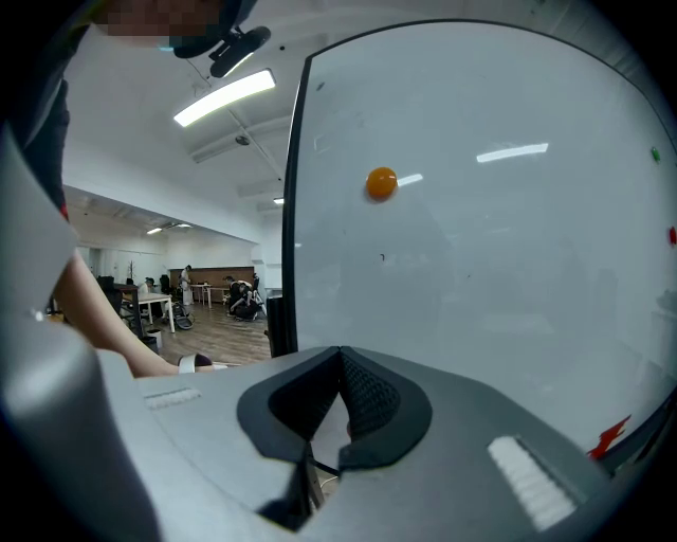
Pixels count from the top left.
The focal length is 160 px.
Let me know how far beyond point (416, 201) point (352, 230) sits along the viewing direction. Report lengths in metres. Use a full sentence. Point (352, 230) is more remote from the camera than point (416, 201) by 0.027 m.
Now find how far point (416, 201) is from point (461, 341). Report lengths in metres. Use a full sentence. Measured in 3D, the distance from point (461, 341) to point (416, 201) is 0.142 m.
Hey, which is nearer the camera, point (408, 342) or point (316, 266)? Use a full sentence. Of point (408, 342) and point (316, 266), nearest the camera position is point (408, 342).
